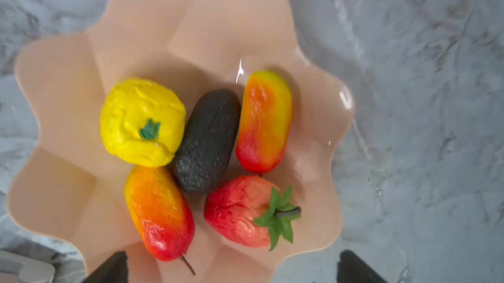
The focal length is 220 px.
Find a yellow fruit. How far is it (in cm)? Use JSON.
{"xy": [142, 123], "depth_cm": 14.9}
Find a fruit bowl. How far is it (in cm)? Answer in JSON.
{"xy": [60, 96], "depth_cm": 16.7}
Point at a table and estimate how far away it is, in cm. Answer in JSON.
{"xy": [434, 79], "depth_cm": 24.9}
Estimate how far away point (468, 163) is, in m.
0.26
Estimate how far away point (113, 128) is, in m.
0.15
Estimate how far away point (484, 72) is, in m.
0.25
